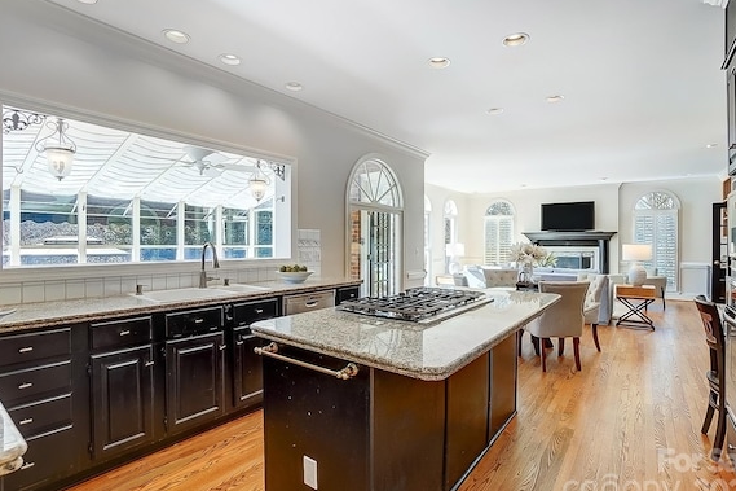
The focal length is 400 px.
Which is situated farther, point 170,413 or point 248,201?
point 248,201

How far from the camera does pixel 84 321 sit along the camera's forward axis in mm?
2209

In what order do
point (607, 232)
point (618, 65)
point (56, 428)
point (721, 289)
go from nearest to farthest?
1. point (56, 428)
2. point (618, 65)
3. point (721, 289)
4. point (607, 232)

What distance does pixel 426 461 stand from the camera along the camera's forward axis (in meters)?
1.83

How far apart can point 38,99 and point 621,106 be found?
16.2 feet

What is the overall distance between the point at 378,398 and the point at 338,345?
0.25m

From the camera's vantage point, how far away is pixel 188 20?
2609 mm

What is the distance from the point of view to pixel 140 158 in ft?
10.8

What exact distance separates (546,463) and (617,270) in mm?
8761

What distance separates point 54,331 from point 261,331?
1175mm

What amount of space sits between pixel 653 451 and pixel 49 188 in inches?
171

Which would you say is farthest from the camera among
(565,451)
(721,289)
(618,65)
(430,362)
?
(721,289)

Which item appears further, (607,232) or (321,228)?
(607,232)

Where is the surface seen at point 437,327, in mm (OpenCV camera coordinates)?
(329, 383, 1875)

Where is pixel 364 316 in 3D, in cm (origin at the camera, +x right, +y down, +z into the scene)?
(-2, 37, 211)

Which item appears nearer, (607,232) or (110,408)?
(110,408)

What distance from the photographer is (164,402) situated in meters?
2.57

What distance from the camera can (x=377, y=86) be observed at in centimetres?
365

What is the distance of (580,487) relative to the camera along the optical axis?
214 centimetres

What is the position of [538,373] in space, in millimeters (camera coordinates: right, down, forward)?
(1742, 1306, 4042)

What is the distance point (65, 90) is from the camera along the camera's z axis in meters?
2.57

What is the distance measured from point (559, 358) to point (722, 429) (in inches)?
86.3

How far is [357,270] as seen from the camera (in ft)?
16.9
